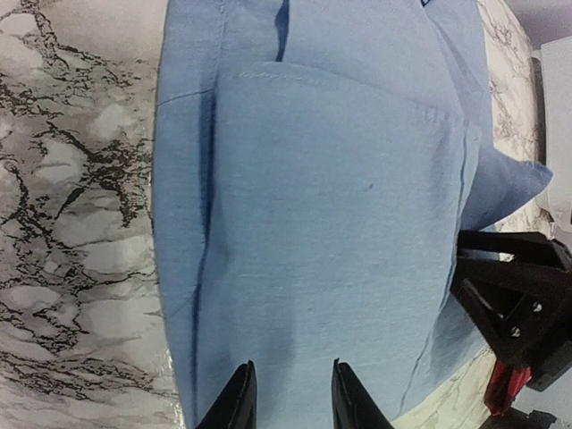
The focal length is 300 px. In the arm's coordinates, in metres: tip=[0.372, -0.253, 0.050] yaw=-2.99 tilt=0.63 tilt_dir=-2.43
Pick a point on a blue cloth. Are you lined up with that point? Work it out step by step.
Blue cloth: at (315, 173)
Going straight down, the gripper lands at: (256, 342)
Gap right in the picture ≈ 0.027 m
Gap up in the picture ≈ 0.069 m
Picture right, in the arm's axes = (cos(yaw), sin(yaw)) = (cos(-2.99), sin(-2.99)) = (-0.989, -0.151)
Picture up, in the arm's axes = (-sin(yaw), cos(yaw)) = (0.151, -0.989)
Move = gap right × picture right + gap up × picture up = 0.027 × (-0.989, -0.151) + 0.069 × (0.151, -0.989) = (-0.016, -0.072) m
Goal = tip + move = (0.372, -0.253) + (-0.016, -0.072) = (0.356, -0.325) m
Length of the move = √((-0.016)² + (-0.072)²) = 0.074 m
Lined up (within 0.02 m)? 0.074 ≥ 0.02, so no
